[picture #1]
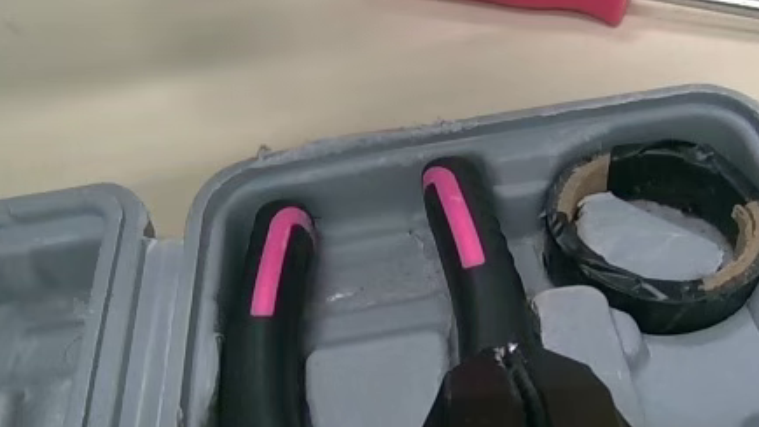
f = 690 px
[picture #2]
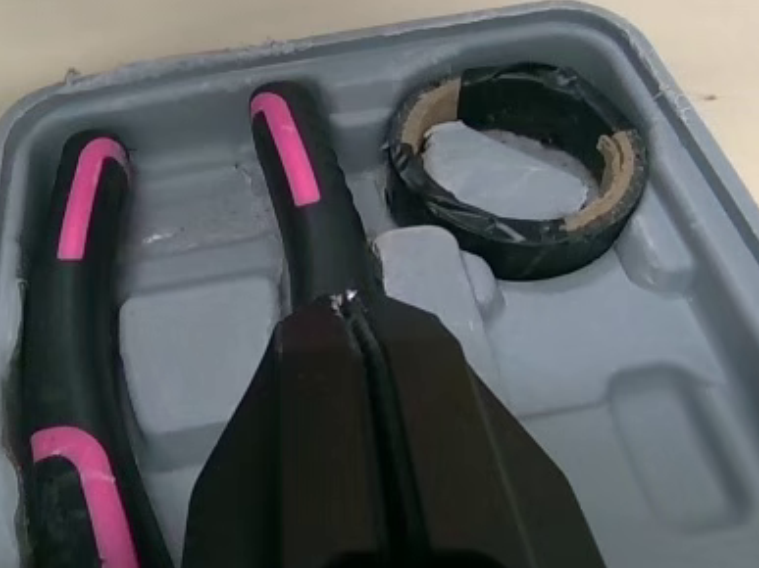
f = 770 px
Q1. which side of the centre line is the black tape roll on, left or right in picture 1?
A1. Right

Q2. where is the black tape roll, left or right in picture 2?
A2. Right

